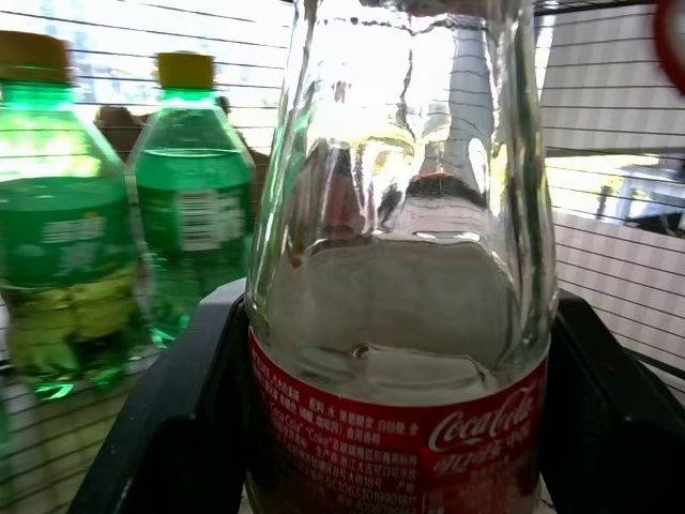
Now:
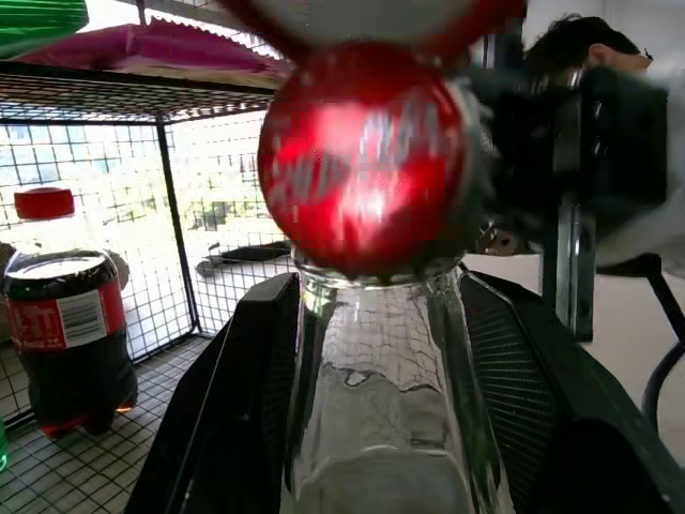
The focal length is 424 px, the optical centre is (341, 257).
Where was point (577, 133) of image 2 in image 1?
out of view
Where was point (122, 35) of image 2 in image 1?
out of view
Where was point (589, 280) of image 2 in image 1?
out of view
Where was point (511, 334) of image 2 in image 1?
on the gripper
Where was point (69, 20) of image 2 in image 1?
out of view
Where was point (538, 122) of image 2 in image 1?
out of view
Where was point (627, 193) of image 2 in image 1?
out of view
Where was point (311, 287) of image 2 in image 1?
moved
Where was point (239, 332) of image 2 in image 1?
on the gripper
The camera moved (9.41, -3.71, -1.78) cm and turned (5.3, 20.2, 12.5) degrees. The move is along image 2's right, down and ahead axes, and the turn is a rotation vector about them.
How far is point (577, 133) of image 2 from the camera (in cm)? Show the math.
Same point in image 1: out of view, so can't triangulate
Depth: about 11.0 cm
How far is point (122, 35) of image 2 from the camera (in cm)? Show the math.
Same point in image 1: out of view, so can't triangulate
Depth: about 15.5 cm
